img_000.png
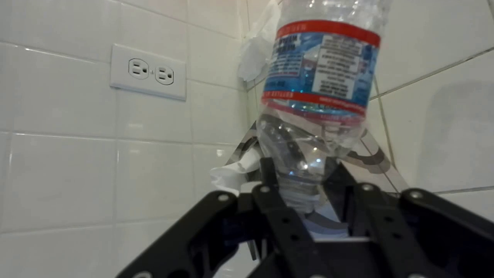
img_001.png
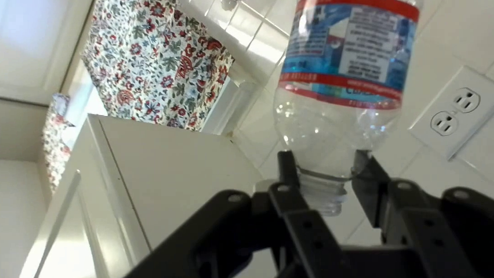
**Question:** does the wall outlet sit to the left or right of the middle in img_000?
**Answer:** Left

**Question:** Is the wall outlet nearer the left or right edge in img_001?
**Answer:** Right

